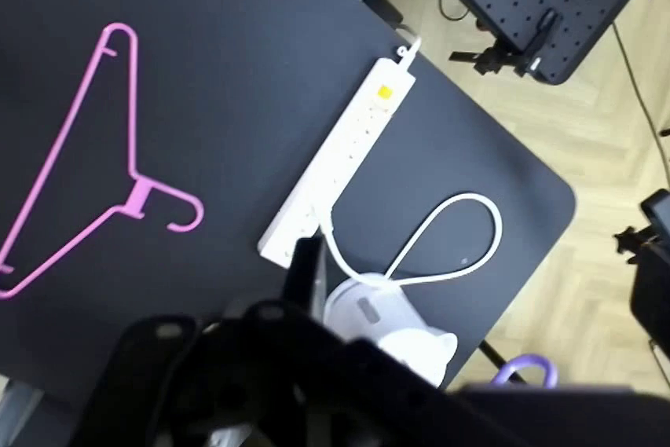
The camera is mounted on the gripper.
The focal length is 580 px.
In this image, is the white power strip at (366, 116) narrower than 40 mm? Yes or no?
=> no
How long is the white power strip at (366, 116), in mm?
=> 368
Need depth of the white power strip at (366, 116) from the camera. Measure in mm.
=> 796
